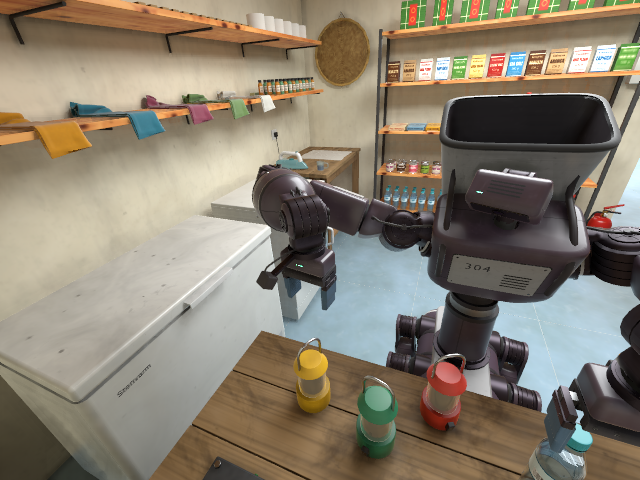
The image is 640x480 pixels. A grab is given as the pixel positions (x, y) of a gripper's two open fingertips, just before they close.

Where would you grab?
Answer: [[356, 393], [374, 374]]

